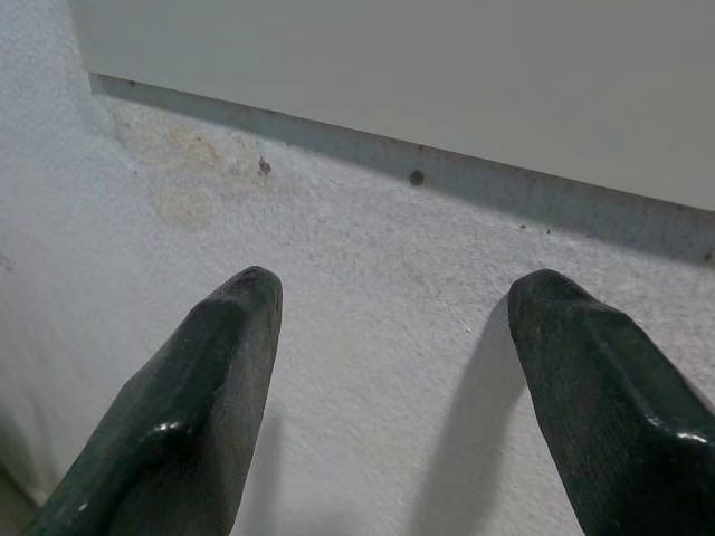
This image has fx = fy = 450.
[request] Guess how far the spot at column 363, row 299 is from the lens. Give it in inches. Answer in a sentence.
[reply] I'd say 5.2 inches.
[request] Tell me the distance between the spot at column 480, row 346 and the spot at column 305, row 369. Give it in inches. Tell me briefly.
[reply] Straight line: 2.8 inches.
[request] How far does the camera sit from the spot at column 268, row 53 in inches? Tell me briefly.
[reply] Somewhere near 4.4 inches.
